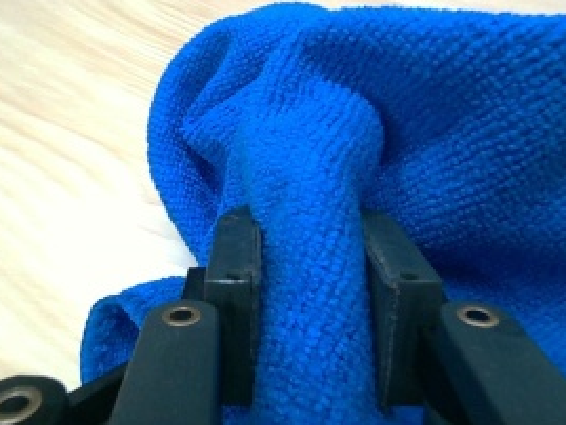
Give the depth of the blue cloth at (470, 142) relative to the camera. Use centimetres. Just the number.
9.3

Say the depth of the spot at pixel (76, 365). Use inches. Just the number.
5.6

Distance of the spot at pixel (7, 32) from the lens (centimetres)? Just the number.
27.0

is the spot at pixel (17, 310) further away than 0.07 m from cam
Yep.

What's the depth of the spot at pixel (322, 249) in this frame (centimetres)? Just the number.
8.3

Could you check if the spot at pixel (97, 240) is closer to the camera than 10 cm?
Nope.

